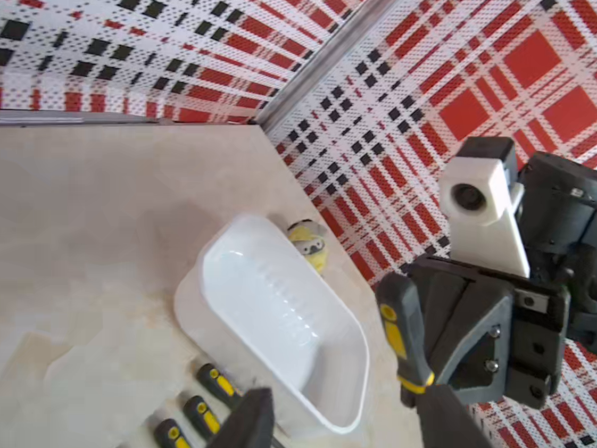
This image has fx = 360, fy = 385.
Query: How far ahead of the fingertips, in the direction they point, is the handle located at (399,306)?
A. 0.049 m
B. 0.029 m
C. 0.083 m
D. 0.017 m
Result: A.
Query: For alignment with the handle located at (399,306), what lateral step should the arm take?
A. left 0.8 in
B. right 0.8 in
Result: B.
